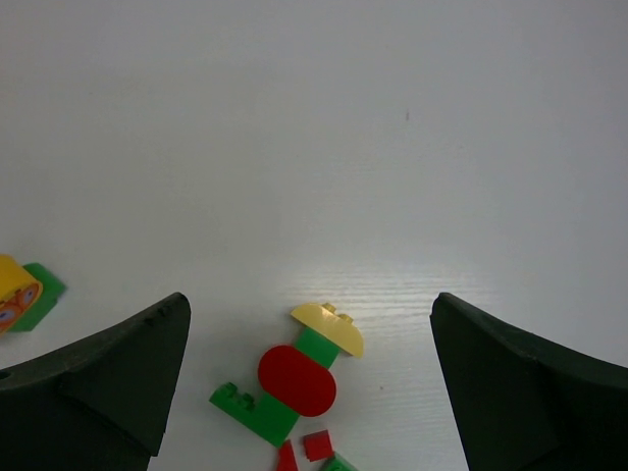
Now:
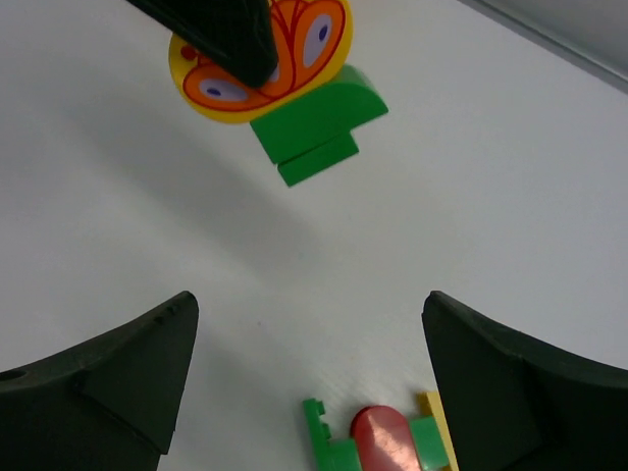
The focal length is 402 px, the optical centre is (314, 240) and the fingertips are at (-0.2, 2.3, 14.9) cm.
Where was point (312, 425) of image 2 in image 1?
[226, 406]
